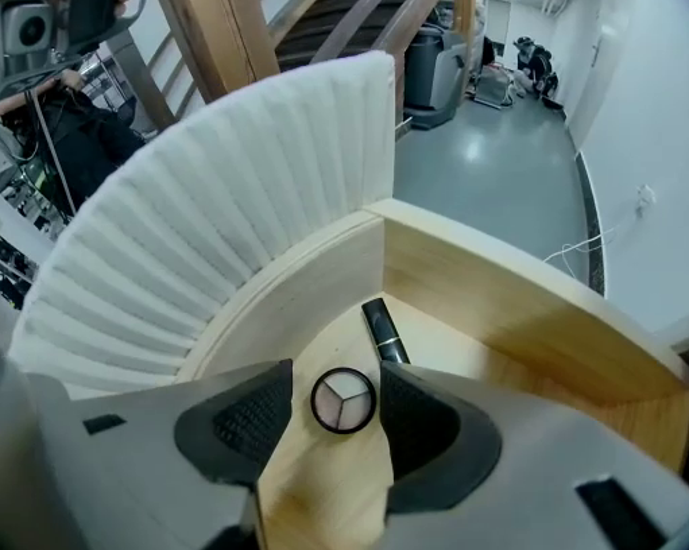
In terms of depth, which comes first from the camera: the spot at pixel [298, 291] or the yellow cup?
yellow cup not found
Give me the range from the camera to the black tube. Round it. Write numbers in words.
sixteen centimetres
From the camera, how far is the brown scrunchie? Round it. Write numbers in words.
not in the image
